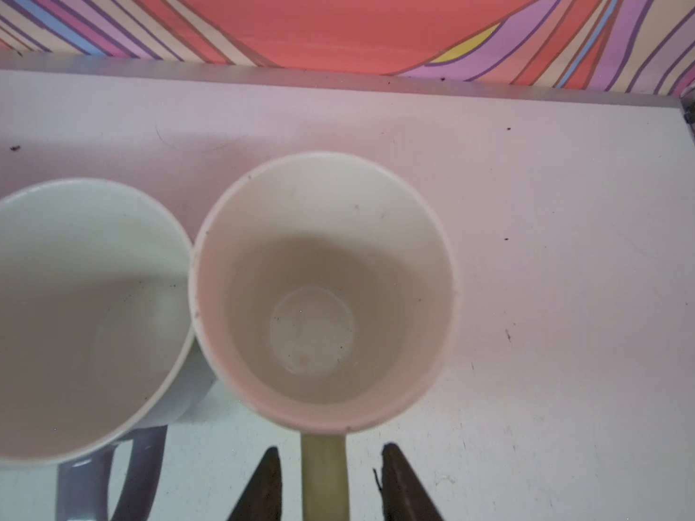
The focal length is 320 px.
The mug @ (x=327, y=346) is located 9.7cm from the end effector's fingertips.
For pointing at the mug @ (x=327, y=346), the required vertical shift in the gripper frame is down.
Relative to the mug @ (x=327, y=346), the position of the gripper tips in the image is lower.
